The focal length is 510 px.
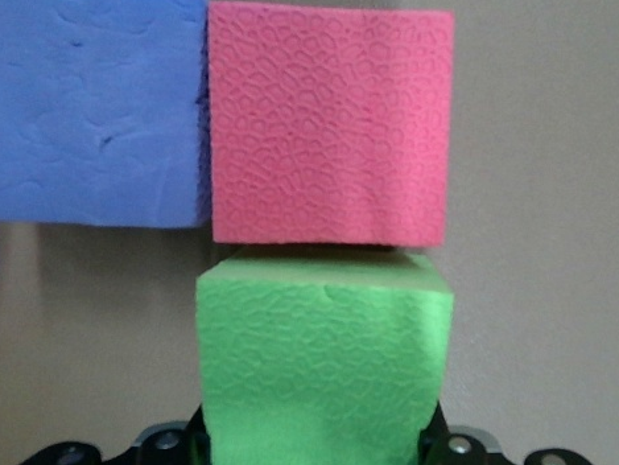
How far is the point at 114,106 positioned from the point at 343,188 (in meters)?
0.059

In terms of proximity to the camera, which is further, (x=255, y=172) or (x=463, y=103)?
(x=463, y=103)

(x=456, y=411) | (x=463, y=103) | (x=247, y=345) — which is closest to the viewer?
(x=247, y=345)

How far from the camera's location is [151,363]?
0.201 m

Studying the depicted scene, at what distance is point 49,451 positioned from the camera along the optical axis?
0.114 m

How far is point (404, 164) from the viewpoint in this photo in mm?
128

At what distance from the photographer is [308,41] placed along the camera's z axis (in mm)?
123

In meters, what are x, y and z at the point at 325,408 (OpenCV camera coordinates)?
(0.004, 0.042, 0.123)

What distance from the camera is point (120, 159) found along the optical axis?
129mm

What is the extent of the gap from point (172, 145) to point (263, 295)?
0.044 m

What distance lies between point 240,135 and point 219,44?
0.072 feet

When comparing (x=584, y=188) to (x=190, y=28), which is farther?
(x=584, y=188)

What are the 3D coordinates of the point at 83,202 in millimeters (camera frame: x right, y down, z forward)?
(-55, -7, 130)

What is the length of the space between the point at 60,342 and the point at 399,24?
0.167 m

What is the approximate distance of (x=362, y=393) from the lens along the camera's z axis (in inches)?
4.80

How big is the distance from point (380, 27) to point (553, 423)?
0.173m

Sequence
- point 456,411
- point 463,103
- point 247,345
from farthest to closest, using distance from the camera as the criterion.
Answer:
point 456,411 > point 463,103 > point 247,345

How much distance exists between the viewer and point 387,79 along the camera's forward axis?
0.408 ft

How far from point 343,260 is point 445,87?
0.054 meters

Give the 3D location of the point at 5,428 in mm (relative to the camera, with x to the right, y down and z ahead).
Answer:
(-116, 75, 208)

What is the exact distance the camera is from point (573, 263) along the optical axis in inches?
7.48

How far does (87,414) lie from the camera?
206 mm
